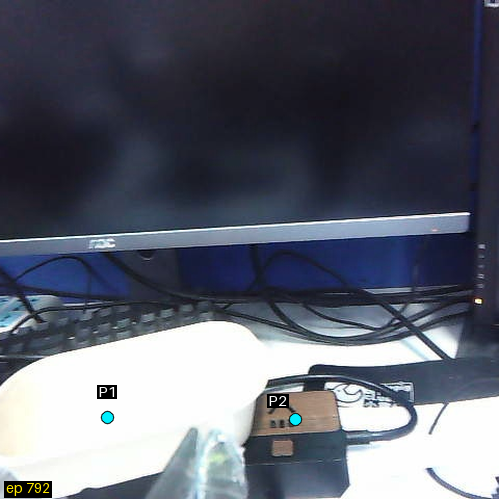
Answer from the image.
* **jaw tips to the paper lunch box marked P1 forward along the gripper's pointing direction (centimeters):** 18
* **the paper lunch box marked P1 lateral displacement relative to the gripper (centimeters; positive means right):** -10
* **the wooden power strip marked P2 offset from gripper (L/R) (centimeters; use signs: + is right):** 4
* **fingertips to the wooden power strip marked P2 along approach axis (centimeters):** 16
